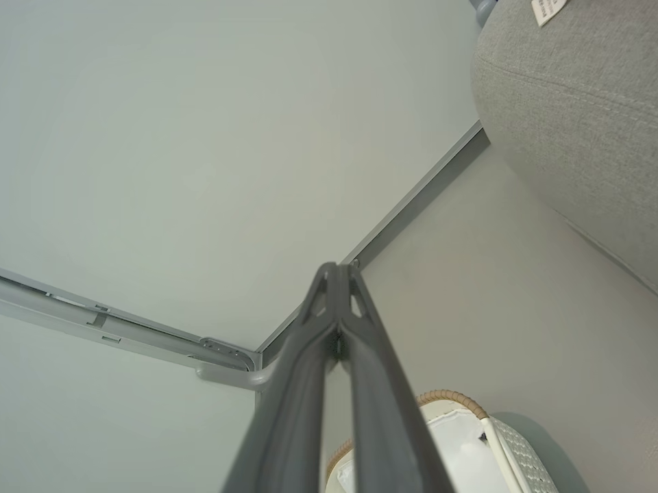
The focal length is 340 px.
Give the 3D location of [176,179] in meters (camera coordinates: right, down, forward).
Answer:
(-0.291, -0.129, 0.639)

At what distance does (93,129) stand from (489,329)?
73.9 centimetres

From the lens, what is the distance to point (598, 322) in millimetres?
427

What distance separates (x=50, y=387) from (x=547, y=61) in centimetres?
84.2

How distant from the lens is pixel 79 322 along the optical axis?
0.72 metres

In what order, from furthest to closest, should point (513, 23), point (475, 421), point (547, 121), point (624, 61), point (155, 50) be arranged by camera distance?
point (155, 50) → point (475, 421) → point (513, 23) → point (547, 121) → point (624, 61)

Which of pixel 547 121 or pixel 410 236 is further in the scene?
pixel 410 236

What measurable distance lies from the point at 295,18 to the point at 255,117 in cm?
16.7

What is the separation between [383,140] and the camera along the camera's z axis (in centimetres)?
65.3

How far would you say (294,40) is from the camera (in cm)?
53.4

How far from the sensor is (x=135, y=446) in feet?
2.00

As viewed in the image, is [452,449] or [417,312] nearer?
[452,449]

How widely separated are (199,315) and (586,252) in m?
0.81

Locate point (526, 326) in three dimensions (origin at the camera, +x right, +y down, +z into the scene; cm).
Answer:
(29.1, 11.9, 49.6)

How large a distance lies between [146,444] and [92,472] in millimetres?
94

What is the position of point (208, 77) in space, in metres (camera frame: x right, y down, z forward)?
(-0.199, -0.278, 0.546)

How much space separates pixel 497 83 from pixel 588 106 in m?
0.11

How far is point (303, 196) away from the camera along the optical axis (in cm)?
70.2

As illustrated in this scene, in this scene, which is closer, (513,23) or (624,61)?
(624,61)

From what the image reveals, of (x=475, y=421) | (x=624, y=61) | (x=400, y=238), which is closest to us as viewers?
(x=624, y=61)

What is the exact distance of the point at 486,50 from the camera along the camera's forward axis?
32.0 centimetres

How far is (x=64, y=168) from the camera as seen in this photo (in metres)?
0.59

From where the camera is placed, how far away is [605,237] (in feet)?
0.96
